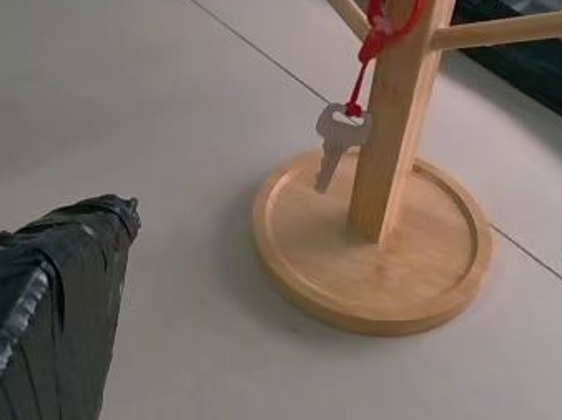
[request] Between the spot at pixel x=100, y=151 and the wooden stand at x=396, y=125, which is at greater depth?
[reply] The farther one is the spot at pixel x=100, y=151.
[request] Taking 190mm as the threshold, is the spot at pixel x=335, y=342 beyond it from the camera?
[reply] yes
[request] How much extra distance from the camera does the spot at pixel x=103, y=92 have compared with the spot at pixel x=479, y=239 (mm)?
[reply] About 83mm.
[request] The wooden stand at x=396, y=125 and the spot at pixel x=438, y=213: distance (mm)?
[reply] Around 101mm, point to point.
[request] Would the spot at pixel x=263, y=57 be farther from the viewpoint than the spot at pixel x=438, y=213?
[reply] yes
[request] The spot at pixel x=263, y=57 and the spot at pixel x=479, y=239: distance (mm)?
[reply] ~217mm
